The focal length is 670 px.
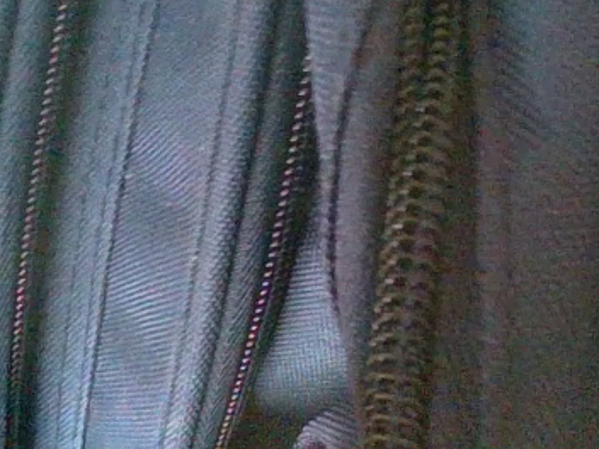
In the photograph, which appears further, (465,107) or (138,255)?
(138,255)

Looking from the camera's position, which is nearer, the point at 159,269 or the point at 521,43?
the point at 521,43

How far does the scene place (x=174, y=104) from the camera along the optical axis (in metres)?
0.100

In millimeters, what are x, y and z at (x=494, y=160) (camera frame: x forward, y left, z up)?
(64, -19, 6)

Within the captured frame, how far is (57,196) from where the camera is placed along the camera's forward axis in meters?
0.113

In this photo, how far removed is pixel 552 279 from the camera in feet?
0.212

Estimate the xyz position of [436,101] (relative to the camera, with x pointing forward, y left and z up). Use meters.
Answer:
(0.064, -0.013, 0.012)

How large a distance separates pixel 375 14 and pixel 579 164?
2.5 cm

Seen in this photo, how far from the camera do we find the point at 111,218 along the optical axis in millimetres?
109

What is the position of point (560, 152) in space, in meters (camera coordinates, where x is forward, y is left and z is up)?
(0.064, -0.026, 0.007)

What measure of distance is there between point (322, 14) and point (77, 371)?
79 millimetres

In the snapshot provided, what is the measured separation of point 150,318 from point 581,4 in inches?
3.04

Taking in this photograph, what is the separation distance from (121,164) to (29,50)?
0.072 ft

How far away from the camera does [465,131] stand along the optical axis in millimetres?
64

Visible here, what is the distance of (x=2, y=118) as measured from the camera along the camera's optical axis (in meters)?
0.111

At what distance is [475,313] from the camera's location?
63 mm

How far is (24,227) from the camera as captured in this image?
11.5 cm

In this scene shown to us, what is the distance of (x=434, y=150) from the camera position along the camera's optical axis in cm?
6.3

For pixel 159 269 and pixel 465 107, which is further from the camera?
pixel 159 269
